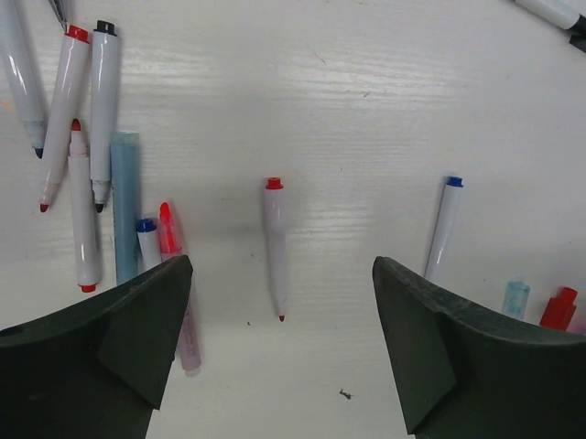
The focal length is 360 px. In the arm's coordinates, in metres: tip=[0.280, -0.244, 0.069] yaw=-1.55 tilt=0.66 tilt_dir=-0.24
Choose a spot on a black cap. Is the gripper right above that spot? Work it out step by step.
Black cap: at (106, 27)
Going straight down, the gripper lands at: (265, 228)
Gap right in the picture ≈ -0.068 m
Gap up in the picture ≈ 0.099 m
Picture right, in the arm's axes = (cos(yaw), sin(yaw)) = (cos(-1.55), sin(-1.55)) = (0.021, -1.000)
Picture up, in the arm's axes = (-sin(yaw), cos(yaw)) = (1.000, 0.021)
Move = gap right * picture right + gap up * picture up = -0.068 * (0.021, -1.000) + 0.099 * (1.000, 0.021) = (0.098, 0.070) m
New position = tip + move = (0.280, -0.244) + (0.098, 0.070) = (0.378, -0.174) m
Length of the move = sqrt(0.098^2 + 0.070^2) = 0.120 m
Lined up (within 0.02 m)? 0.120 >= 0.02, so no
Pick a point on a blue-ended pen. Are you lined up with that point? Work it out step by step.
Blue-ended pen: at (124, 142)
Going straight down, the gripper lands at: (265, 228)
Gap right in the picture ≈ -0.067 m
Gap up in the picture ≈ 0.049 m
Picture right, in the arm's axes = (cos(yaw), sin(yaw)) = (cos(-1.55), sin(-1.55)) = (0.021, -1.000)
Picture up, in the arm's axes = (-sin(yaw), cos(yaw)) = (1.000, 0.021)
Move = gap right * picture right + gap up * picture up = -0.067 * (0.021, -1.000) + 0.049 * (1.000, 0.021) = (0.048, 0.068) m
New position = tip + move = (0.280, -0.244) + (0.048, 0.068) = (0.328, -0.176) m
Length of the move = sqrt(0.048^2 + 0.068^2) = 0.083 m
Lined up (within 0.02 m)? 0.083 >= 0.02, so no
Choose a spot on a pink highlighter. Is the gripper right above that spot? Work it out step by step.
Pink highlighter: at (188, 347)
Going straight down, the gripper lands at: (265, 228)
Gap right in the picture ≈ -0.047 m
Gap up in the picture ≈ -0.069 m
Picture right, in the arm's axes = (cos(yaw), sin(yaw)) = (cos(-1.55), sin(-1.55)) = (0.021, -1.000)
Picture up, in the arm's axes = (-sin(yaw), cos(yaw)) = (1.000, 0.021)
Move = gap right * picture right + gap up * picture up = -0.047 * (0.021, -1.000) + (-0.069) * (1.000, 0.021) = (-0.070, 0.046) m
New position = tip + move = (0.280, -0.244) + (-0.070, 0.046) = (0.210, -0.198) m
Length of the move = sqrt((-0.070)^2 + 0.046^2) = 0.084 m
Lined up (within 0.02 m)? 0.084 >= 0.02, so no
